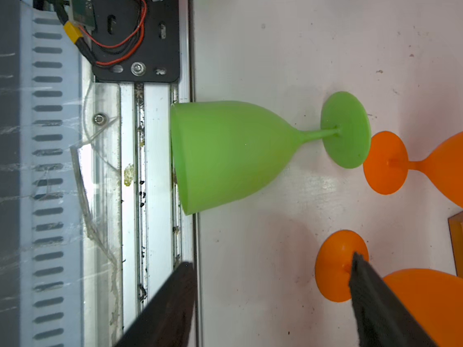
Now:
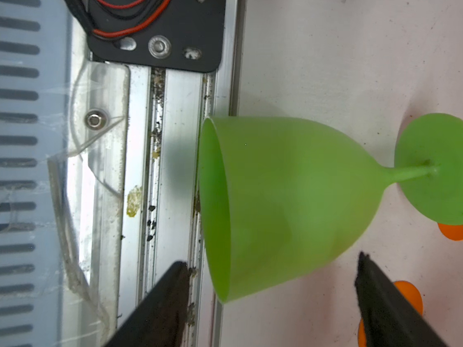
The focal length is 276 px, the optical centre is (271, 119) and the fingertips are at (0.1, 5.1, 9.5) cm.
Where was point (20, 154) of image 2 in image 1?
[52, 146]
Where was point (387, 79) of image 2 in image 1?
[305, 77]
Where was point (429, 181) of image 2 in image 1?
[338, 139]
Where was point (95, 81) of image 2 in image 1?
[98, 95]
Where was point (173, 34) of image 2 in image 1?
[146, 60]
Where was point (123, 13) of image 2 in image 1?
[113, 50]
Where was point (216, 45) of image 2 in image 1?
[176, 64]
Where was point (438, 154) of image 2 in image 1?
[340, 119]
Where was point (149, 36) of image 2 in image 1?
[131, 62]
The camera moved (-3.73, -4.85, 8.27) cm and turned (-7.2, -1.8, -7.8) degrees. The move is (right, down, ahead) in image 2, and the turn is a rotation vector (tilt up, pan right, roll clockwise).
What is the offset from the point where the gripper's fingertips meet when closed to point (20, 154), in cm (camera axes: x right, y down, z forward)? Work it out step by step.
In image 1: (52, 146)
Lens distortion: small
Corrected for the turn = (52, 146) rotated by (7.2, 1.8, 7.8) degrees = (66, 82)
Disparity in y = 82 − 154 = -72 px
Pixels from centre = 82 − 119 = -37 px
Depth = (focal length × move down − pixels from centre × move ahead) / disparity = (276 × (-4.85) − (-37) × 8.27) / (-72) = (-1338.6 − (-305.99)) / (-72) = -1032.61 / (-72) = 14.3 cm
Right of the camera = (x − centre x) × depth / focal length = (20 − 271) × 14.3 / 276 = -13.0 cm
Down from the camera = (y − centre y) × depth / focal length = (154 − 119) × 14.3 / 276 = 1.8 cm
Offset = (right, down, depth) − fingertips = (-13.0, 1.8, 14.3) − (0.1, 5.1, 9.5) = (-13.1, -3.3, 4.8) cm
Between the fingers? no
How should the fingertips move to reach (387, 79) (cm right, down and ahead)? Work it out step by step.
In image 1: (305, 77)
Lens distortion: small
Corrected for the turn = (305, 77) rotated by (7.2, 1.8, 7.8) degrees = (323, 46)
Disparity in x = 323 − 387 = -64 px
Pixels from centre = 323 − 271 = 52 px
Depth = (focal length × move right − pixels from centre × move ahead) / disparity = (276 × (-3.73) − 52 × 8.27) / (-64) = (-1029.48 − 430.04) / (-64) = -1459.52 / (-64) = 22.8 cm
Right of the camera ≈ 9.6 cm
Down from the camera ≈ -3.1 cm
Offset = (right, down, depth) − fingertips = (9.6, -3.1, 22.8) − (0.1, 5.1, 9.5) = (9.5, -8.2, 13.3) cm
Between the fingers? no
